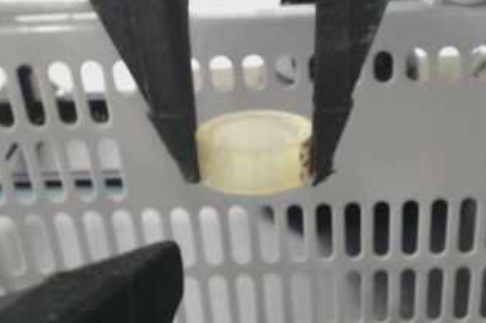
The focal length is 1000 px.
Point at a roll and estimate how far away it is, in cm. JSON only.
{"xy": [259, 149], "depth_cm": 28.7}
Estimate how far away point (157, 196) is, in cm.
40.8
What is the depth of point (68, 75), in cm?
37.2
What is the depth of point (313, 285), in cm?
42.5
